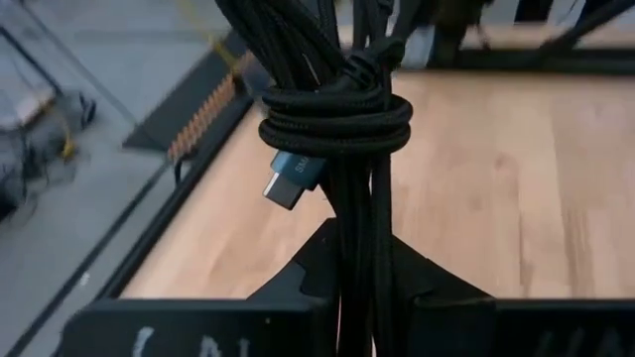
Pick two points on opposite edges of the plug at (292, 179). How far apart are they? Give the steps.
Physical span ≈ 1.1 cm
Opposite edges: (274, 175), (315, 186)
Apparent span = √((315 − 274)² + (186 − 175)²) = 42 px
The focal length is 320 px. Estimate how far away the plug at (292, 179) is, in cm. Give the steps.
Depth = focal length × physical span / apparent span = 320 × 1.1 / 42 = 8.4 cm
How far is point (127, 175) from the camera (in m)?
1.937
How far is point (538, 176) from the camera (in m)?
0.443
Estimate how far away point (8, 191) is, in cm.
203.3
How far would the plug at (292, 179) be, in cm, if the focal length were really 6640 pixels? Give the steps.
Depth = focal length × physical span / apparent span = 6640 × 1.1 / 42 = 173.9 cm
